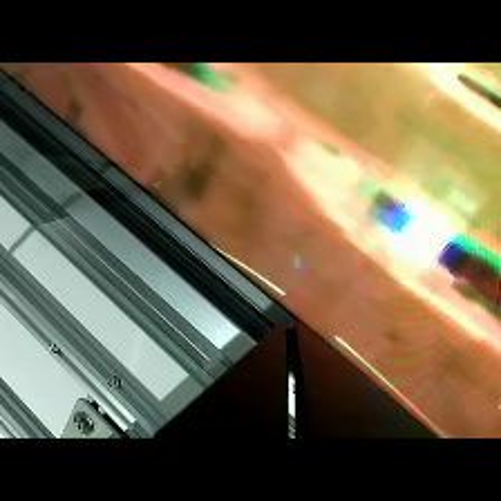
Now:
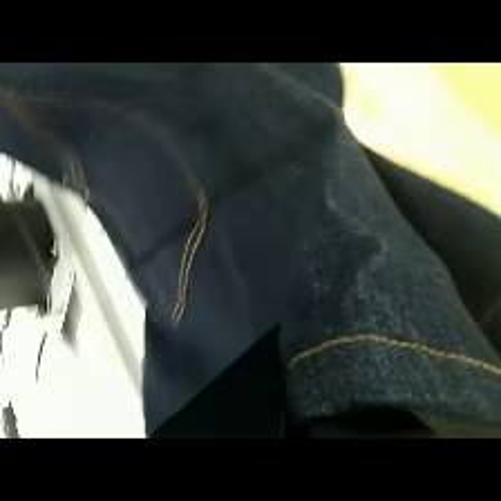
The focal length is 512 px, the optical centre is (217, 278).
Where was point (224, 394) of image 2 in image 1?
on the gripper
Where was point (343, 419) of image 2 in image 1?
on the gripper
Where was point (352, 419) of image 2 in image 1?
on the gripper
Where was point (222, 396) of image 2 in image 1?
on the gripper
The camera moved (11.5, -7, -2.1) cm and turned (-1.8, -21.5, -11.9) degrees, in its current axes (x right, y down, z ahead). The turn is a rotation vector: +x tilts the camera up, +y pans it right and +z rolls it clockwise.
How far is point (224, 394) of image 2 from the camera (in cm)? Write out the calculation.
Same point in image 1: it moves with the camera, so can't triangulate
Depth ≈ 11.3 cm
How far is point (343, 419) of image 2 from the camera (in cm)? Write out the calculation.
Same point in image 1: it moves with the camera, so can't triangulate
Depth ≈ 10.3 cm
